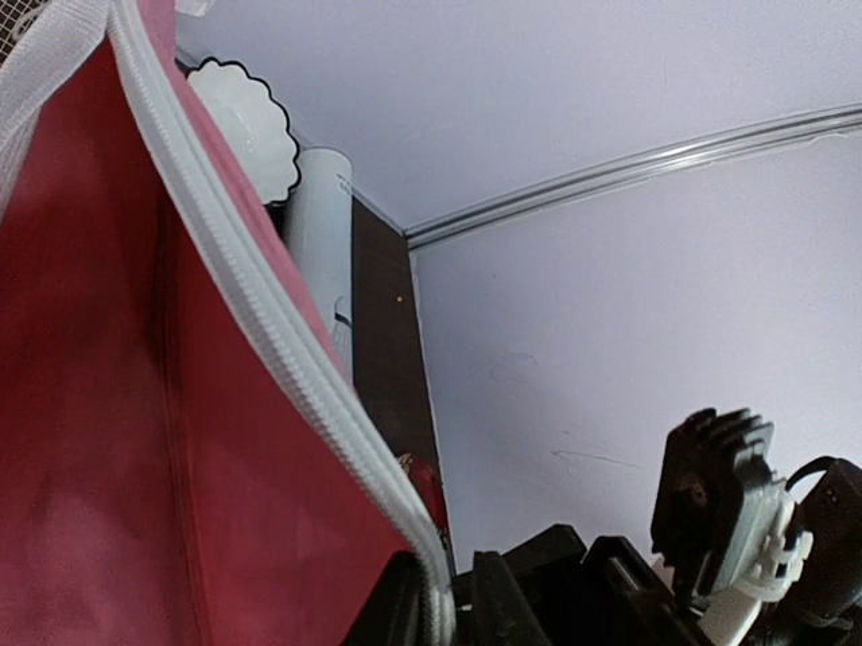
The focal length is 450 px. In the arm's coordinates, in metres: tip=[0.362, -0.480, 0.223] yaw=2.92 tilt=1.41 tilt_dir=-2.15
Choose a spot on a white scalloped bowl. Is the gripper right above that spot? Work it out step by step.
White scalloped bowl: at (249, 120)
Spot straight below the gripper: (121, 563)
Gap right in the picture: about -0.057 m (measured parallel to the ground, though from here the point appears right of the landing spot)
Gap up in the picture: about 0.361 m
Picture right, in the arm's axes = (cos(yaw), sin(yaw)) = (cos(2.92), sin(2.92)) = (-0.976, 0.220)
Picture up, in the arm's axes = (-sin(yaw), cos(yaw)) = (-0.220, -0.976)
Move = gap right * picture right + gap up * picture up = -0.057 * (-0.976, 0.220) + 0.361 * (-0.220, -0.976) = (-0.024, -0.365) m
Target = tip + move = (0.362, -0.480) + (-0.024, -0.365) = (0.338, -0.845) m
Distance to move = sqrt((-0.024)^2 + (-0.365)^2) = 0.366 m
Lined up (within 0.02 m)? 0.366 >= 0.02, so no
